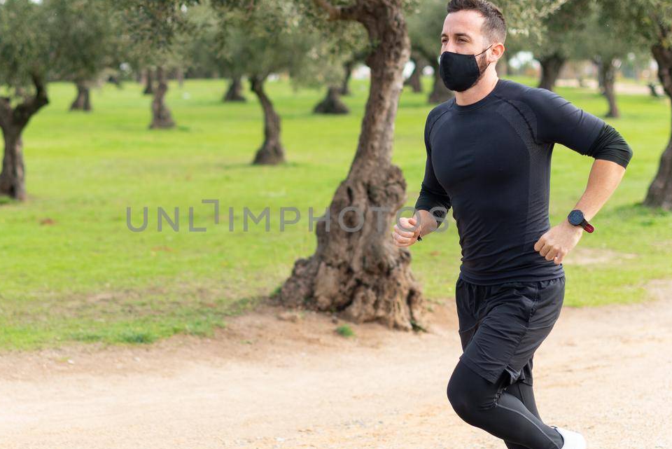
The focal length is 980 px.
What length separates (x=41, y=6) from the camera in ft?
64.7

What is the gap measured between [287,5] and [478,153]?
1042 centimetres

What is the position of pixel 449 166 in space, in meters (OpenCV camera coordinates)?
(0.54, -0.28, 4.74)

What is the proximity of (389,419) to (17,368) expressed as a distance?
3760mm

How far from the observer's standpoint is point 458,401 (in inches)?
183

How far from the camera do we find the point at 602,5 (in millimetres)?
19085

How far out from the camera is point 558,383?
8.74 metres

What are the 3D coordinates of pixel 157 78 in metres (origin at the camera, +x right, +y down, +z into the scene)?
(-8.57, -6.98, 46.52)

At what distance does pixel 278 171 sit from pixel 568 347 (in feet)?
66.0

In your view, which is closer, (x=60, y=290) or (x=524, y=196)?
(x=524, y=196)

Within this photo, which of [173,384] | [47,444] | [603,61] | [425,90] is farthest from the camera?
[425,90]

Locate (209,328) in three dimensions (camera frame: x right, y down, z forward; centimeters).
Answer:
(-140, 116, 1082)

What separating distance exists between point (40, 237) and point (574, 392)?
1199cm

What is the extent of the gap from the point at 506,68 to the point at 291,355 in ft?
174

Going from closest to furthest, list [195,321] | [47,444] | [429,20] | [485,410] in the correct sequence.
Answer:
[485,410]
[47,444]
[195,321]
[429,20]

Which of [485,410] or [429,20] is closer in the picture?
[485,410]

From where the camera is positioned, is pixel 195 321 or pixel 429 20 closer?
pixel 195 321

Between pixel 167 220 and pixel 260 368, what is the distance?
11117mm

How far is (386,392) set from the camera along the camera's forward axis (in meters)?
8.89

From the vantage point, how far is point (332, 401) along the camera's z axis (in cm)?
861

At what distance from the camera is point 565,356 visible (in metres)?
10.1

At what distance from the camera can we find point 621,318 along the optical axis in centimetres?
1208

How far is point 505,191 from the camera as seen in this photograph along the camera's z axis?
4.65m
